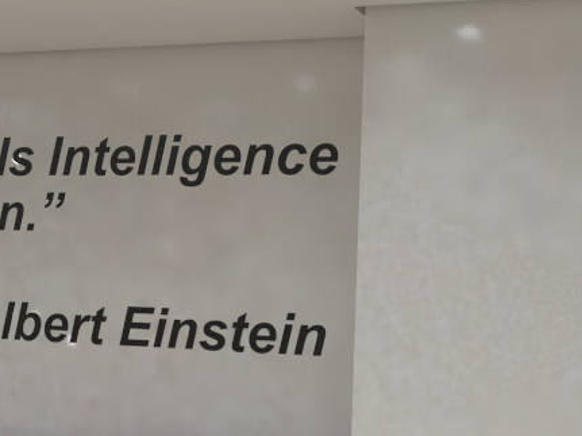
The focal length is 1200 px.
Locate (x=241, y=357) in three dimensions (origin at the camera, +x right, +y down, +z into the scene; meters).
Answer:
(-0.36, 0.99, 8.50)

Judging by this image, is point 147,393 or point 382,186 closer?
point 382,186

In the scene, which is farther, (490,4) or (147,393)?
(147,393)

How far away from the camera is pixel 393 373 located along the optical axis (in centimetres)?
726

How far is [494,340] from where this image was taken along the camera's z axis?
7.07 meters

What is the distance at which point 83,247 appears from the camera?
8.96m

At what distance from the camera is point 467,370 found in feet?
23.3

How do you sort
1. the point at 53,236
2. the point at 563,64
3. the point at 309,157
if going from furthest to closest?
1. the point at 53,236
2. the point at 309,157
3. the point at 563,64

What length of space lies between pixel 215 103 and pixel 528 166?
101 inches

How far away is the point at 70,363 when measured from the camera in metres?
8.94

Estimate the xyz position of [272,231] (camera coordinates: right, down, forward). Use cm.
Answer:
(-13, 10, 848)

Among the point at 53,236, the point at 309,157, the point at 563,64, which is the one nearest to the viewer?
the point at 563,64

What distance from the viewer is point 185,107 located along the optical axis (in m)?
8.75

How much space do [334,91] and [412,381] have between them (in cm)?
224

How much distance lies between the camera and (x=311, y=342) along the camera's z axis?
328 inches

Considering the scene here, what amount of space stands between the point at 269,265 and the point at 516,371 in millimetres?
2145

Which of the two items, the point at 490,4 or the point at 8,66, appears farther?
the point at 8,66

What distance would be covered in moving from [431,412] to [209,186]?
2486 millimetres

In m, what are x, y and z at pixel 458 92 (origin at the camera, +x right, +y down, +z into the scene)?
(0.99, -0.74, 7.24)

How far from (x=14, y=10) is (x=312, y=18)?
1.90 meters

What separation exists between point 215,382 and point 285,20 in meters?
2.59

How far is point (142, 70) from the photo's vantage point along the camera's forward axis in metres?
8.88

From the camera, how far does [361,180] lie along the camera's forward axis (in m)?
7.40
